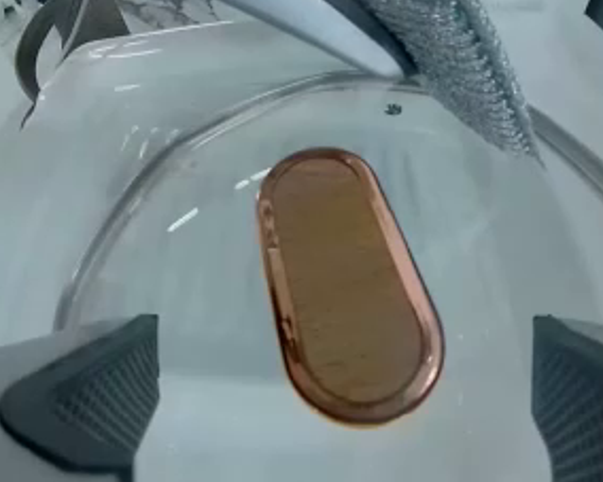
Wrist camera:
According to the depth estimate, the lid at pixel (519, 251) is 5.9 in from the camera.
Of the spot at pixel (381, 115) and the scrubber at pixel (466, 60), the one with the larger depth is the spot at pixel (381, 115).
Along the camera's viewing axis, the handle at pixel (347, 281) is 3.0 in out.
